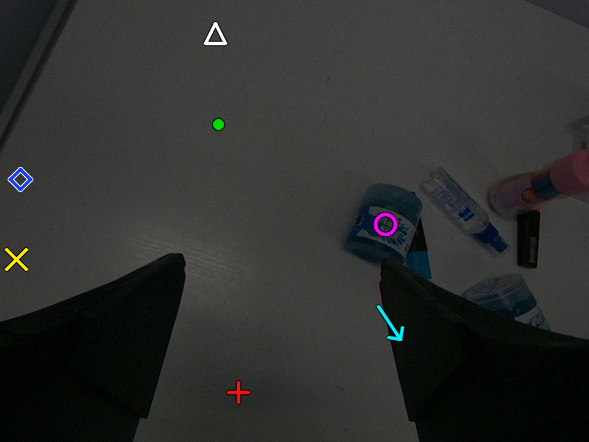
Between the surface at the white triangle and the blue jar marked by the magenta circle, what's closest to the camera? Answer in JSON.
{"answer": "blue jar marked by the magenta circle"}

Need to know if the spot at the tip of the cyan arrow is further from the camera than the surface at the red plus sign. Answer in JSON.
{"answer": false}

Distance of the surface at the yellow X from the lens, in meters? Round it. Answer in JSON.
{"answer_m": 0.33}

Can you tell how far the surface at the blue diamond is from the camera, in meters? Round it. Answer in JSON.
{"answer_m": 0.35}

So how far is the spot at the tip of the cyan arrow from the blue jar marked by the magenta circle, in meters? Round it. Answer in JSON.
{"answer_m": 0.25}

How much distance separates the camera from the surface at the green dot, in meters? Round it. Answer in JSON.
{"answer_m": 0.40}

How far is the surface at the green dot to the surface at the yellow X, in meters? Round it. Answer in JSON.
{"answer_m": 0.24}

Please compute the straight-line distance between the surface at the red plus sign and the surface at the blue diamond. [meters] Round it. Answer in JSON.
{"answer_m": 0.30}

